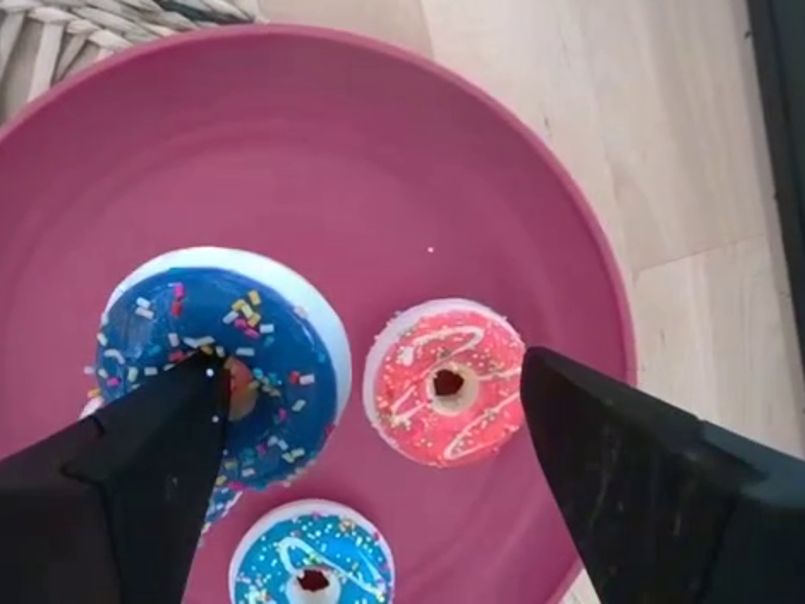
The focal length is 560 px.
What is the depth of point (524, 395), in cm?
10.9
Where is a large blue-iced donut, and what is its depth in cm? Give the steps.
Position in the image: (265, 356)
Edges: (125, 278), (329, 433)
Apparent size = √((329 − 125)² + (433 − 278)²) = 256 px
Actual size ≈ 4.6 cm
Distance = focal length × actual size ÷ apparent size = 560 × 4.6 ÷ 256 = 10.1 cm
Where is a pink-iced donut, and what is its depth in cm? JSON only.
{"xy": [447, 385], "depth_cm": 15.9}
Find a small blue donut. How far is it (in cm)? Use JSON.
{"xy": [308, 570], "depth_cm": 16.0}
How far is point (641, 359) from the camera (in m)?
0.187
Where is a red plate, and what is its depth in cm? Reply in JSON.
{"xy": [290, 141], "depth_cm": 15.5}
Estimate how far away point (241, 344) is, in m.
0.097
